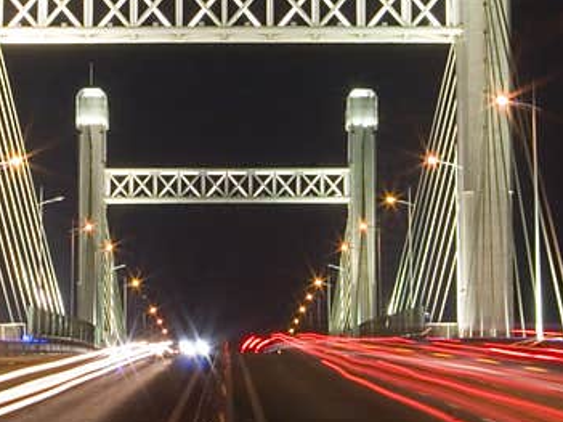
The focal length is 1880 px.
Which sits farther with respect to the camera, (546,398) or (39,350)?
(39,350)

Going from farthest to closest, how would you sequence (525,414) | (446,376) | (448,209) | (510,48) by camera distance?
(448,209), (510,48), (446,376), (525,414)

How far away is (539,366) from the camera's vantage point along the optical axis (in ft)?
141

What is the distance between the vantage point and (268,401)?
3056 cm

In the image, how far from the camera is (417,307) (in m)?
74.1

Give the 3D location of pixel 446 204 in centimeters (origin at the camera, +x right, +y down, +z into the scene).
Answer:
(528, -21, 6023)

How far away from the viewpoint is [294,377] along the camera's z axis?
140 feet

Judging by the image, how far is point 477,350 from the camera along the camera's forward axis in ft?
163

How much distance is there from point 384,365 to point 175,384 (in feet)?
37.8

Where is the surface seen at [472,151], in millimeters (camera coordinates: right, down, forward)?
(5138, -1601, 50711)

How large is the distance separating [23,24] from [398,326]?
27.0 metres

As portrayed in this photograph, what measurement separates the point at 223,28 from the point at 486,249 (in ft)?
31.4

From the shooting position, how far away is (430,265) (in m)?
65.2

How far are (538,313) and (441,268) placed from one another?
24.2 feet

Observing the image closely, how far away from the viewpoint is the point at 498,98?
49969 millimetres

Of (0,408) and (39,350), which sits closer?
(0,408)

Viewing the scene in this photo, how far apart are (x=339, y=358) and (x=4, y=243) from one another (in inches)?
449

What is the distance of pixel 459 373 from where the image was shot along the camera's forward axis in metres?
40.9

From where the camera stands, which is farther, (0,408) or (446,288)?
(446,288)

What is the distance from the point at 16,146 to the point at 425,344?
47.3 feet

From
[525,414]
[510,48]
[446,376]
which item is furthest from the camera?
[510,48]

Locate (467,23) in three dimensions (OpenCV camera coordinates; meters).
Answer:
(5.09, -5.14, 51.42)

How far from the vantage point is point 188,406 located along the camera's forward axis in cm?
2913
